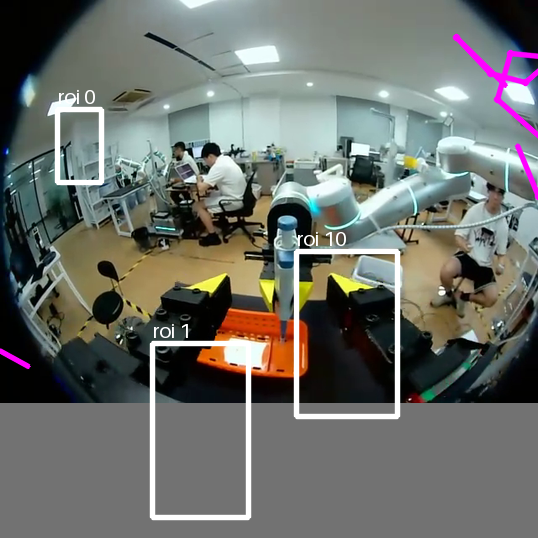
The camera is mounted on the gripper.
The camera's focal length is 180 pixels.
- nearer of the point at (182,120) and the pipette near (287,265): The pipette near (287,265)
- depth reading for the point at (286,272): 0.17 m
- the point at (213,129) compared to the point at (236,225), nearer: The point at (236,225)
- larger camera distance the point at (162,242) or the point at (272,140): The point at (272,140)
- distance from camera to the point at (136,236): 1.81 m
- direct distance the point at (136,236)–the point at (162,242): 0.38 m
